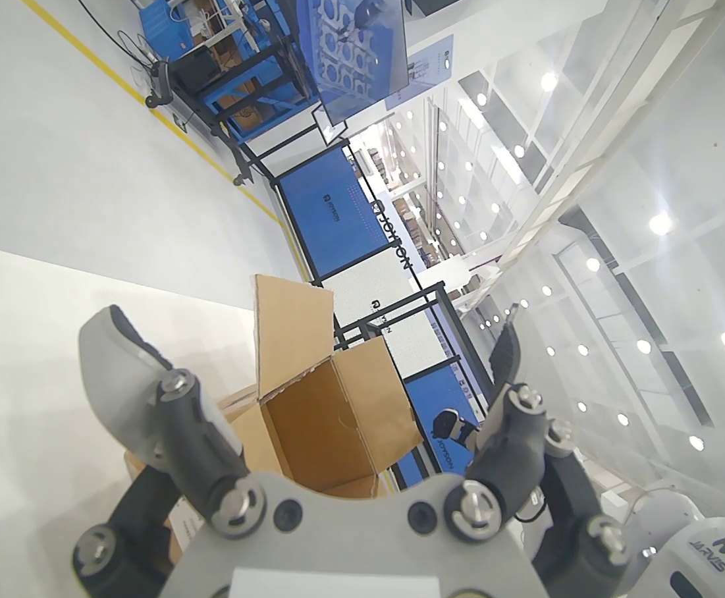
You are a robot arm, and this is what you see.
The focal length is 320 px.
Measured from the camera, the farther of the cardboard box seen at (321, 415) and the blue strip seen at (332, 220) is the blue strip.
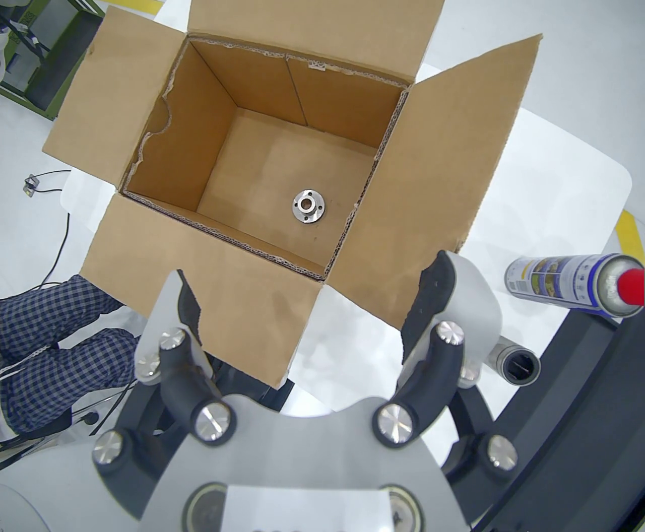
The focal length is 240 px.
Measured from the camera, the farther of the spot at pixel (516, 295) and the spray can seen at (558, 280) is the spot at pixel (516, 295).
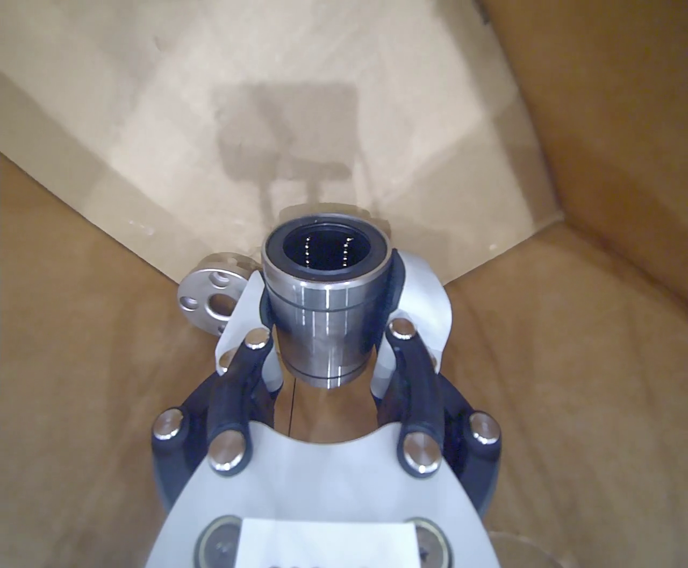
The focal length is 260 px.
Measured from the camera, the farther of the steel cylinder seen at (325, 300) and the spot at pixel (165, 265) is the spot at pixel (165, 265).
